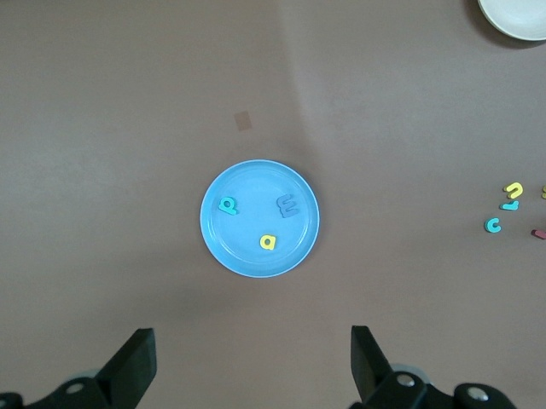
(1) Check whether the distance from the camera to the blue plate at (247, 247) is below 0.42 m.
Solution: Nope.
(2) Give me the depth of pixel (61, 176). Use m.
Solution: 0.568
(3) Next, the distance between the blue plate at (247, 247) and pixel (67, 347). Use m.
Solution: 0.386
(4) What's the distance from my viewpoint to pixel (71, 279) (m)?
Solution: 0.589
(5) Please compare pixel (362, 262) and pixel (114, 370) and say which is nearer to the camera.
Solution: pixel (114, 370)
